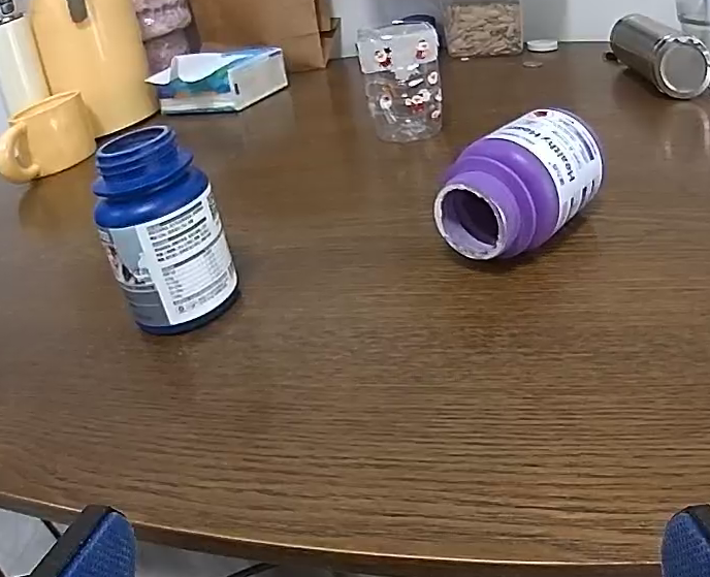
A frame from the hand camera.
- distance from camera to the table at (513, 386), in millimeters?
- about 248 millimeters
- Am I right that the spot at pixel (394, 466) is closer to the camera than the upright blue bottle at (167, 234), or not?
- yes
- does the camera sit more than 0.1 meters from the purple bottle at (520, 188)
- yes
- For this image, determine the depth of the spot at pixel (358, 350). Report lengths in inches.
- about 11.3 inches
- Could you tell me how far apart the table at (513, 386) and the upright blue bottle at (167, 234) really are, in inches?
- about 6.8 inches
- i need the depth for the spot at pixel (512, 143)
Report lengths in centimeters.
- about 30.6 centimeters
